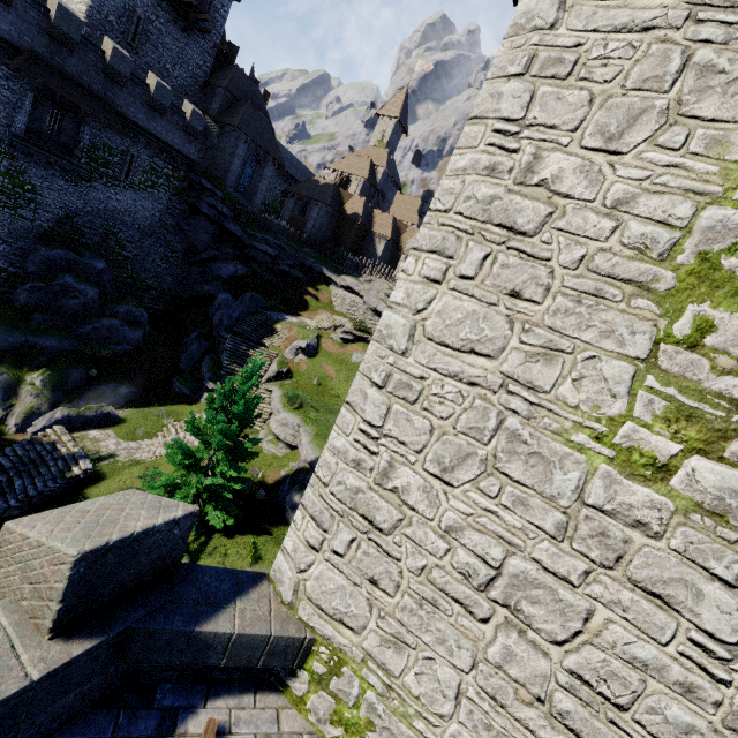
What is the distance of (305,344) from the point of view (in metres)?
29.7

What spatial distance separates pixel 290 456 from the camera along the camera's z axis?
19781 mm

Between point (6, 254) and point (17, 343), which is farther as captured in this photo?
point (6, 254)

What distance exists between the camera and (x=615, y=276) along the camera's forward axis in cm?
344

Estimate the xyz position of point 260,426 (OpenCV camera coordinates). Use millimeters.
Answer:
(-7203, 3773, 24391)

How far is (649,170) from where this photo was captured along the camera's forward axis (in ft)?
11.0

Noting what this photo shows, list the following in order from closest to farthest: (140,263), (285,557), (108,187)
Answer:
(285,557)
(108,187)
(140,263)

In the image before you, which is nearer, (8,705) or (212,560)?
(8,705)

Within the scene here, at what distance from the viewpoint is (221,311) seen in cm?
3266

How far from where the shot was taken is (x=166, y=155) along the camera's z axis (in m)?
30.0

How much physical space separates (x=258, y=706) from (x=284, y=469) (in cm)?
1450

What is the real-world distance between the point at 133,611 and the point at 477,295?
5.06 meters

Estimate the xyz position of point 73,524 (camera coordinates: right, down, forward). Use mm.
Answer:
(-3087, 1619, 3852)

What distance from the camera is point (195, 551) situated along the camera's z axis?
13906mm

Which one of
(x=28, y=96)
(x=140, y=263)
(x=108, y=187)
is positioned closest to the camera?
(x=28, y=96)

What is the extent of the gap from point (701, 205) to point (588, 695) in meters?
4.53

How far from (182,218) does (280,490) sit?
91.9 feet

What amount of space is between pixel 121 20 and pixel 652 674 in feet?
146

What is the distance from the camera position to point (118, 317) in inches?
1084

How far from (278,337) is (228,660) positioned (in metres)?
29.0

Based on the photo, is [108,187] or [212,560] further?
[108,187]

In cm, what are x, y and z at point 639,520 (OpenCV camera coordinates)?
(242, 136, 330)

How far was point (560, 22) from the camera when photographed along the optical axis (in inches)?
146
